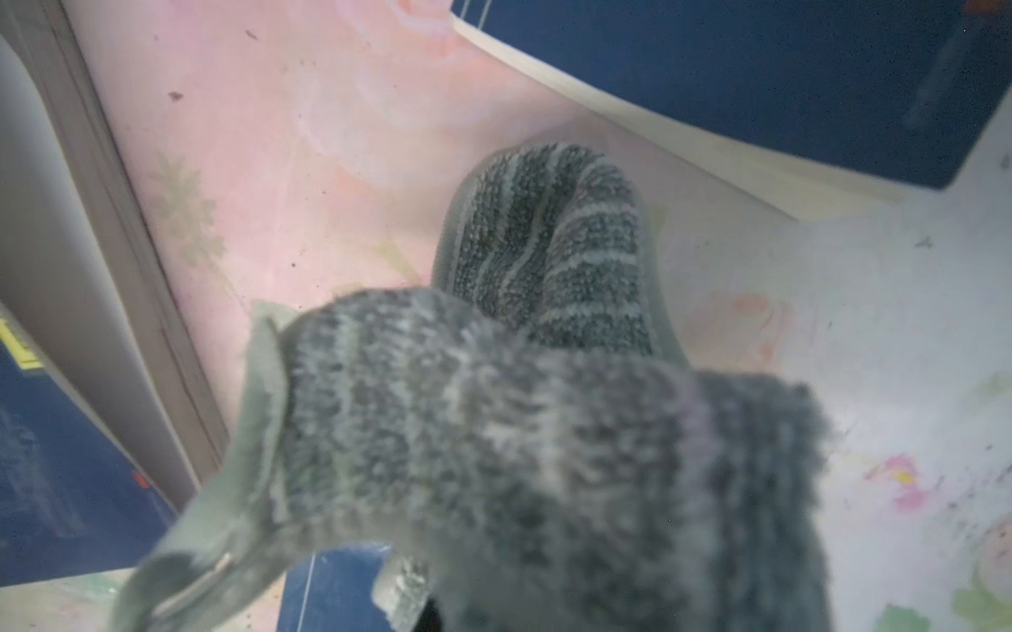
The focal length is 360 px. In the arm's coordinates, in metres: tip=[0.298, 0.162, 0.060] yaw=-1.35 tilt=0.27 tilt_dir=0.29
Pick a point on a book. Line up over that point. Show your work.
Book: pixel (830, 104)
Where the gripper would land: (509, 431)
Gap right in the image ≈ 0.083 m
Gap up in the image ≈ 0.102 m
Image right, in the arm's axes = (cos(yaw), sin(yaw)) = (cos(-1.35), sin(-1.35)) = (0.219, -0.976)
Image up, in the arm's axes = (-sin(yaw), cos(yaw)) = (0.976, 0.219)
Move = gap right × image right + gap up × image up = 0.083 × (0.219, -0.976) + 0.102 × (0.976, 0.219) = (0.118, -0.059) m
New position = tip + move = (0.298, 0.162) + (0.118, -0.059) = (0.416, 0.103) m
Distance to move = √(0.118² + (-0.059)²) = 0.132 m
Lined up before moving (within 0.02 m)? 0.132 ≥ 0.02, so no
